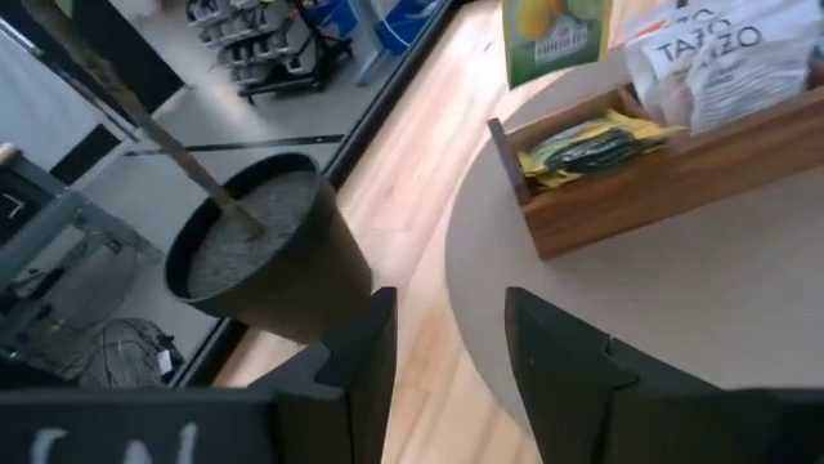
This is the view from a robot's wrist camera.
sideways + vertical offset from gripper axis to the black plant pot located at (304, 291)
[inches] Left: 3.1 inches, down: 2.5 inches.
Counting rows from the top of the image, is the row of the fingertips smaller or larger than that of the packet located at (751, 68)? Larger.
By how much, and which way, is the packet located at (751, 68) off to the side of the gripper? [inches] Right: 5.9 inches.
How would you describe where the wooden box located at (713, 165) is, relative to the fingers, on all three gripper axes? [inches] Right: 5.7 inches, up: 0.6 inches, forward: 4.7 inches.
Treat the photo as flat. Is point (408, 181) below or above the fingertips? Above.
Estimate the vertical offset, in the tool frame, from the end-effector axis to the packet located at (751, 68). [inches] Up: 2.5 inches.
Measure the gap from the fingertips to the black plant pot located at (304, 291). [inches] 6.4 inches.
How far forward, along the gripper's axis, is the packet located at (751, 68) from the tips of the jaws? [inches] 4.6 inches.
